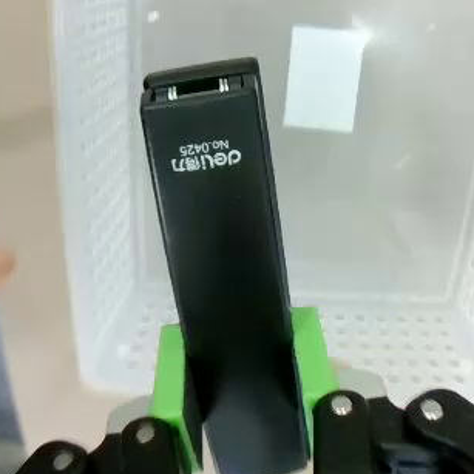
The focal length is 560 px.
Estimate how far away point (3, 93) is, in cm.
28.2
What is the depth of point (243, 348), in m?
0.14
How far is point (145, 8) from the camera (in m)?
0.26
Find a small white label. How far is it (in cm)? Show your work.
Position in the image: (326, 56)
Opposite edges: (321, 128), (330, 28)
Apparent size = √((330 − 321)² + (128 − 28)²) = 100 px
Physical size ≈ 5.0 cm
Distance from the camera = focal length × physical size / apparent size = 560 × 5.0 / 100 = 28.0 cm
